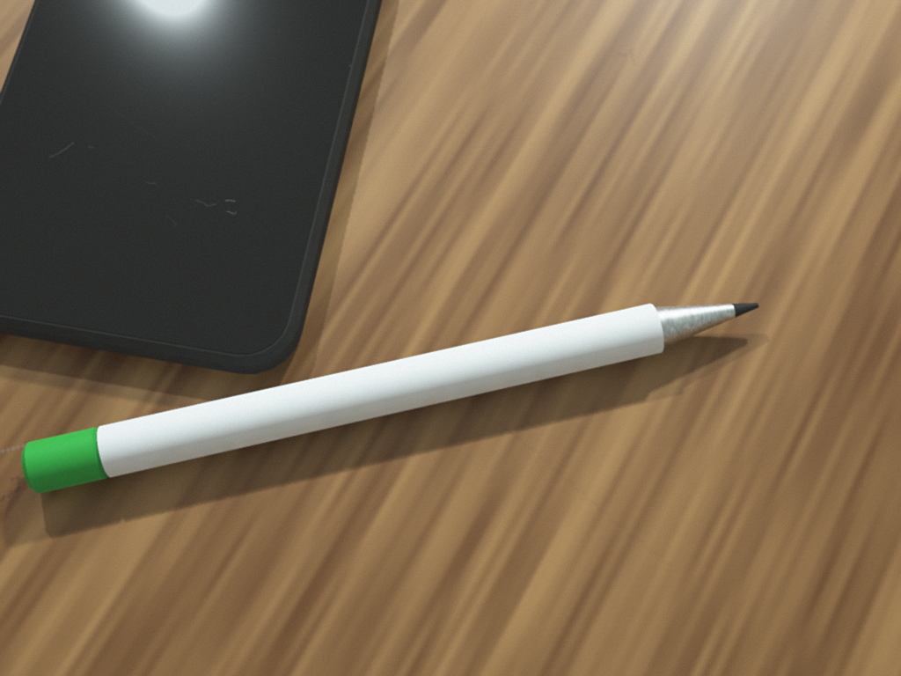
- the pen located at x=363, y=393–the spot at pixel x=138, y=30 distance: 100 millimetres
- the spot at pixel x=218, y=189 camera range: 232 millimetres
- the spot at pixel x=218, y=189 ↔ the spot at pixel x=181, y=431 distance: 53 millimetres
- viewer distance to the spot at pixel x=138, y=30: 246 millimetres
- true distance the spot at pixel x=655, y=272 to the spot at pixel x=751, y=179: 31 millimetres
